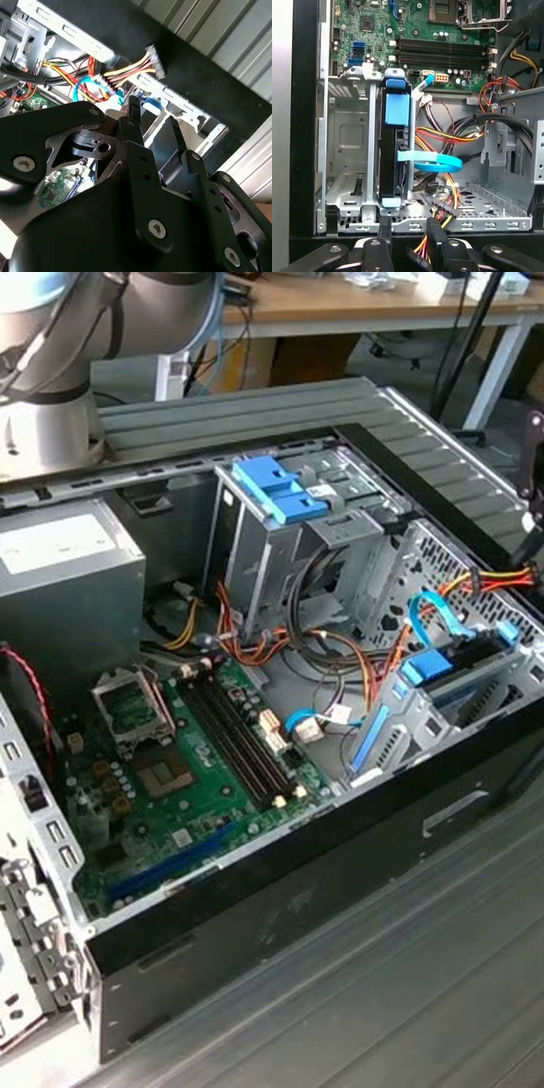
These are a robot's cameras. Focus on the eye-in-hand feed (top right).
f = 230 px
**Question:** Can you tell how far the spot at pixel (354, 216) is from the camera?
**Answer:** 20.2 cm

**Question:** Depth estimate for the spot at pixel (542, 247), please.
**Answer:** 21.6 cm

**Question:** Let me know the depth of the disk at pixel (394, 142).
**Answer:** 21.1 cm

**Question:** Give me the direct distance from the spot at pixel (427, 95) to the disk at pixel (394, 142).
**Answer:** 16.3 cm

**Question:** Please report the distance between the lens and the spot at pixel (509, 121).
**Answer:** 29.4 cm

